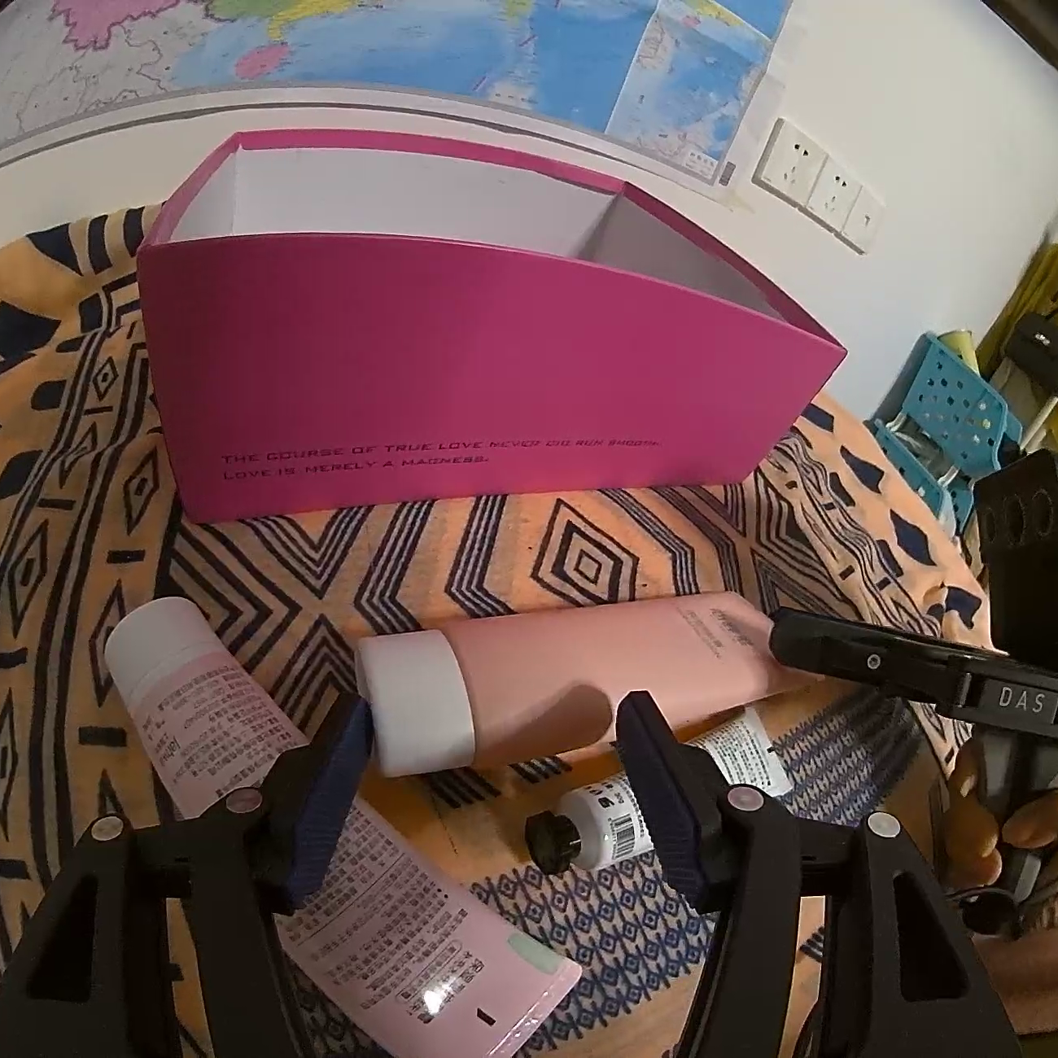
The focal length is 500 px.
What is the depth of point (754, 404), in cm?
20.7
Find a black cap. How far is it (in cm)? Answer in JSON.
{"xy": [550, 835], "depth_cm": 11.6}
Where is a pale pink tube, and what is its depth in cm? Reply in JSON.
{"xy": [428, 971], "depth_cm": 8.6}
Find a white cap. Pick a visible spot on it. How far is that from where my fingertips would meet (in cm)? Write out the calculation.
Where the fingertips would meet: pixel (494, 703), depth ≈ 13.1 cm
White cap: pixel (410, 677), depth ≈ 11.6 cm
Ahead = object depth − fingertip depth = 11.6 − 13.1 = -1.5 cm
Right of the fingertips ≈ -2.0 cm
Down from the fingertips ≈ -1.0 cm
Distance = √(ahead² + right² + down²) = √((-1.5)² + (-2.0)² + (-1.0)²) = 2.7 cm
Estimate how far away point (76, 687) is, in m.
0.11
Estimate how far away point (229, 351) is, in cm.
11.2
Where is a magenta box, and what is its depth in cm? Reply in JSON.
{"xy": [378, 317], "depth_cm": 12.0}
